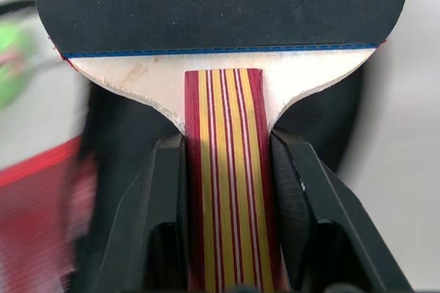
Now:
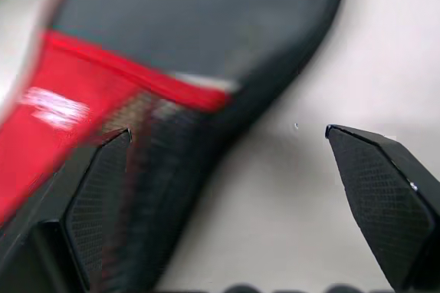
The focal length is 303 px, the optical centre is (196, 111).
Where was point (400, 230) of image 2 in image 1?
on the gripper
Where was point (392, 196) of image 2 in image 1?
on the gripper
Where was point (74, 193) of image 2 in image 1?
on the gripper
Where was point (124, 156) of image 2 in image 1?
on the gripper
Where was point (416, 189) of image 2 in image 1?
on the gripper
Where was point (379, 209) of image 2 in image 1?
on the gripper
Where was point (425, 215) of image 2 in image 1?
on the gripper
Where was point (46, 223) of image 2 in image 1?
on the gripper
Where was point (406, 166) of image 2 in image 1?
on the gripper
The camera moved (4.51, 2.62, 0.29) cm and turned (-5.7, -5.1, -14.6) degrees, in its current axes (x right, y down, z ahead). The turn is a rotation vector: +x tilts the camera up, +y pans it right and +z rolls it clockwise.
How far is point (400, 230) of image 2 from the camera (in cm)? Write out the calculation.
Same point in image 1: it moves with the camera, so can't triangulate
Depth by eye ≈ 6.7 cm
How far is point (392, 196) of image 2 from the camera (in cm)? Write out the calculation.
Same point in image 1: it moves with the camera, so can't triangulate
Depth by eye ≈ 7.0 cm
